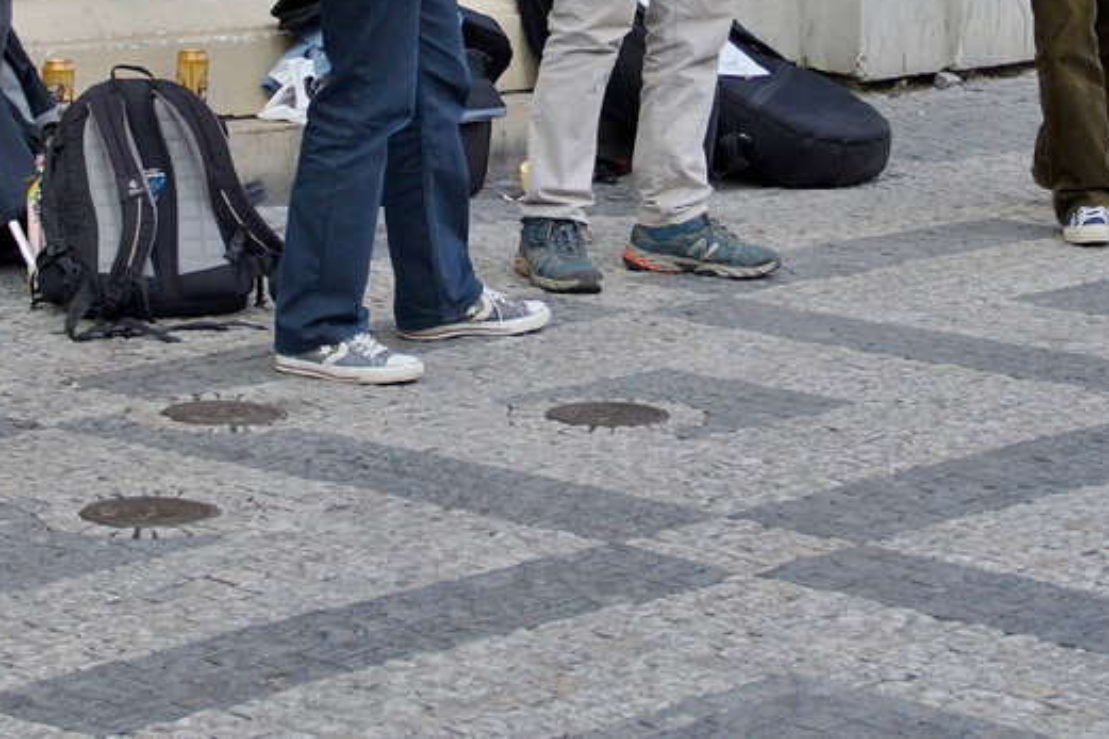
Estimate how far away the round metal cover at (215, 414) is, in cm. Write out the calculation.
Edges: (164, 409), (281, 416)
Physical size: about 19.8 cm
Size in pixels = sqrt((281 - 164)^2 + (416 - 409)^2) = 117 px
Focal length: about 3090 px
Depth = focal length * physical size / size in pixels = 3090 * 19.8 / 117 = 522.9 cm
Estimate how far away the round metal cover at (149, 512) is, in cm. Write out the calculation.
Edges: (79, 512), (219, 512)
Physical size: about 20.9 cm
Size in pixels = 219 - 79 = 140 px
Depth = focal length * physical size / size in pixels = 3090 * 20.9 / 140 = 461.3 cm
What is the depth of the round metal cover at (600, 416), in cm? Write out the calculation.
Edges: (545, 414), (669, 414)
Physical size: about 21.0 cm
Size in pixels = 669 - 545 = 124 px
Depth = focal length * physical size / size in pixels = 3090 * 21.0 / 124 = 523.3 cm
